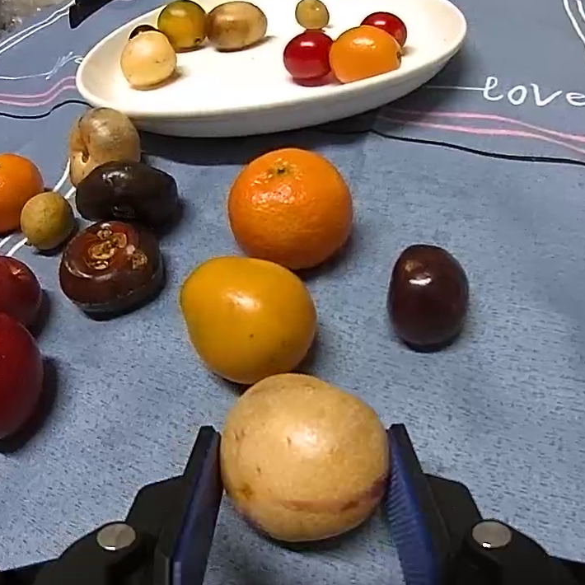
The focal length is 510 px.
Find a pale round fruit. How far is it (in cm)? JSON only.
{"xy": [306, 460], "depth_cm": 10.1}
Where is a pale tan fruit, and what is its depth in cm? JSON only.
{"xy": [105, 137], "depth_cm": 21.4}
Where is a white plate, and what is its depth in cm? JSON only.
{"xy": [260, 106], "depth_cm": 21.2}
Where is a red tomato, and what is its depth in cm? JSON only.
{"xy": [306, 58], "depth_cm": 26.4}
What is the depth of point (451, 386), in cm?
15.1
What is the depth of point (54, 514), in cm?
13.2
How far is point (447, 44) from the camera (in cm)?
26.2
